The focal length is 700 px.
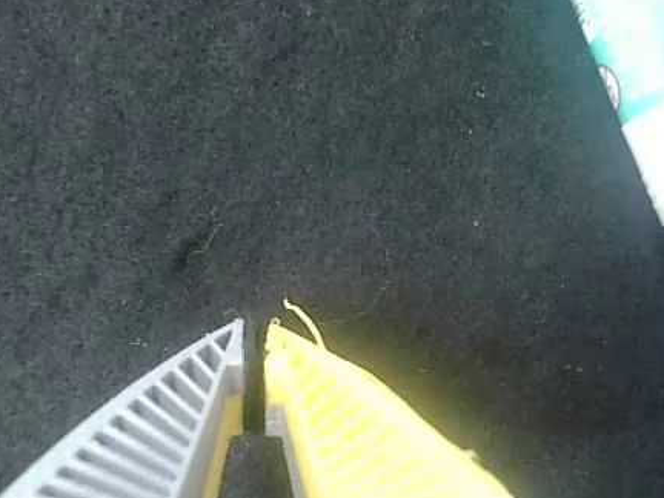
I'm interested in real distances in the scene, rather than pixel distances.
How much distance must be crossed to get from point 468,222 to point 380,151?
2.5cm

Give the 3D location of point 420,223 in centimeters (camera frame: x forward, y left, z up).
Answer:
(15.3, -1.9, 0.6)

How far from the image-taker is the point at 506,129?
15.2cm

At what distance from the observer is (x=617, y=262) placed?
0.151m

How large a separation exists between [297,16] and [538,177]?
0.064m

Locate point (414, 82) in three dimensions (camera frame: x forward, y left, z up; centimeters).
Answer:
(15.4, -1.8, 3.7)

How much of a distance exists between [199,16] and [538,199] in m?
0.086

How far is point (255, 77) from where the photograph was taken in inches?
6.11

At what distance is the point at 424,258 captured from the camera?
0.498ft

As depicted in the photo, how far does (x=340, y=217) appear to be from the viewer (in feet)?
0.501

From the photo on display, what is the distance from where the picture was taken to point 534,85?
0.153m

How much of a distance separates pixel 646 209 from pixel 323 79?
0.075 meters

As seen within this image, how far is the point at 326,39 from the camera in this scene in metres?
0.155

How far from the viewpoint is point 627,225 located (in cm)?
15.2

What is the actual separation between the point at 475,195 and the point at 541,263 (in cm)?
2.1

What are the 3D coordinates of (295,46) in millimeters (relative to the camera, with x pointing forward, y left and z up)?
(155, 8, 45)

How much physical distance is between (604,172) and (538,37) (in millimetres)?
33

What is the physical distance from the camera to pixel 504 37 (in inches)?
6.05
